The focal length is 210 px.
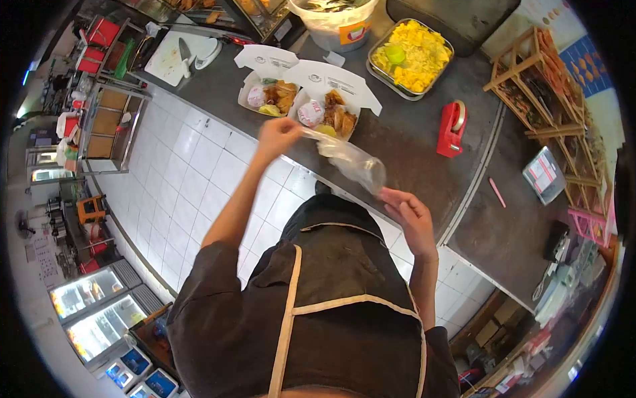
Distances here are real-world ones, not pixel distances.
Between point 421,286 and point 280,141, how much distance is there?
408 millimetres

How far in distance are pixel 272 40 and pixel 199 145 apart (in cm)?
140.2

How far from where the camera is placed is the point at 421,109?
0.528 meters

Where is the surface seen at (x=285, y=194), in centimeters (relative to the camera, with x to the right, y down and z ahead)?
(-23.2, -3.5, 146.8)

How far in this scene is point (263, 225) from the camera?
1546 mm

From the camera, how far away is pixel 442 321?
58.47 inches

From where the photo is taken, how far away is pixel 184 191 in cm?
160.4

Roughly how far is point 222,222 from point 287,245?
0.128 metres

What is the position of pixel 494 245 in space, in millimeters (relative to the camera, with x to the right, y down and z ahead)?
(648, 173, 532)

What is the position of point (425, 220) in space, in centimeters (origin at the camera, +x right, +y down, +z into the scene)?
(20.3, 4.1, 34.9)

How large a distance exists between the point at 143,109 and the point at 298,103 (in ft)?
7.684

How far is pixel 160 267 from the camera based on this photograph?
73.30 inches

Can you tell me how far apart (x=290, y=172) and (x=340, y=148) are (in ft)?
3.600

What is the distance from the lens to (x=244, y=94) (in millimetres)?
574

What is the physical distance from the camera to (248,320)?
0.572ft

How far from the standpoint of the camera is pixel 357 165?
38.6 cm

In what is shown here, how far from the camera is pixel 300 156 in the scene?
0.608 m

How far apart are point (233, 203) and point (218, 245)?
8.1cm
